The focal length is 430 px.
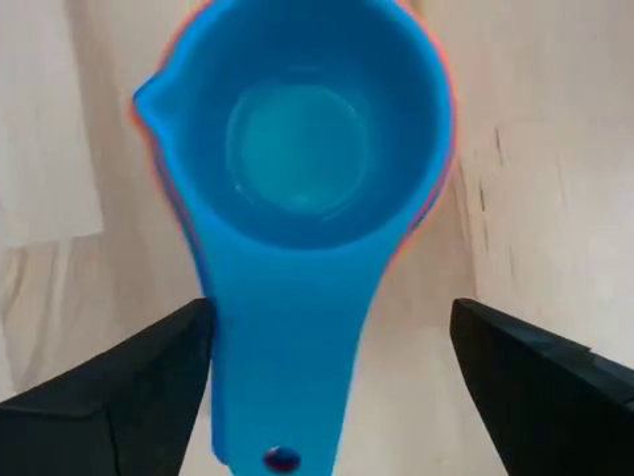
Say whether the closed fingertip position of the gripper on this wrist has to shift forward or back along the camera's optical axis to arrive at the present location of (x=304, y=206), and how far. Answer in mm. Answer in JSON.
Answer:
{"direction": "forward", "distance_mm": 21}

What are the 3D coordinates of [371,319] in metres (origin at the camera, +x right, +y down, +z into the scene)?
(0.021, 0.031, 0.165)

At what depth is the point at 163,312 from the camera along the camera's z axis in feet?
0.526

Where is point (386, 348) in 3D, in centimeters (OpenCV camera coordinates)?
(2.6, 4.2, 16.5)

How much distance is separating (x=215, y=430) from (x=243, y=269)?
4.5 centimetres

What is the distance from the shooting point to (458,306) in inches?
4.16

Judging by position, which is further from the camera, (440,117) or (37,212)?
(37,212)

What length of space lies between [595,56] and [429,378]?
14.3 centimetres

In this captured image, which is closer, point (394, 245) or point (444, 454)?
point (394, 245)

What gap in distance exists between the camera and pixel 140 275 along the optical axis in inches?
6.30

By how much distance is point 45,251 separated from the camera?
6.21 inches

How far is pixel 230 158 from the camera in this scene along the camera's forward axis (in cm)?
12.6

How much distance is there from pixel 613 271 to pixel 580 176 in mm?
40

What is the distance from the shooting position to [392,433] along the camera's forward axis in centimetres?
16.5

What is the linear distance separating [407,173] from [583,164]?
0.100 meters

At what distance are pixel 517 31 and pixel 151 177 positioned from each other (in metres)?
0.154

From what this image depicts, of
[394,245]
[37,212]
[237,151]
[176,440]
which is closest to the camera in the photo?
[176,440]

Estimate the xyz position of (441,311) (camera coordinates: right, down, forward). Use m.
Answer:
(0.048, 0.028, 0.167)

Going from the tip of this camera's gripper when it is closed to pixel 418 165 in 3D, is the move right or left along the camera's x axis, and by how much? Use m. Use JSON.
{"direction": "right", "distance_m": 0.021}

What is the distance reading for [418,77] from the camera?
0.108 meters

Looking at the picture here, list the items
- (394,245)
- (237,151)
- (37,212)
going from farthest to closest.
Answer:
(37,212) > (237,151) > (394,245)

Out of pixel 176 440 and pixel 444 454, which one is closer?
pixel 176 440

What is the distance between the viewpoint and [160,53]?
16.2cm

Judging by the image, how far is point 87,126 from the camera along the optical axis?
0.160 meters

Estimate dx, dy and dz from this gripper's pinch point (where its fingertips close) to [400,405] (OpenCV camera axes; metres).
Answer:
(0.027, 0.045, 0.056)

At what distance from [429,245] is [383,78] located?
0.239 feet

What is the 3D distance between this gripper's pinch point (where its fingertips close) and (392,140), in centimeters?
5.1
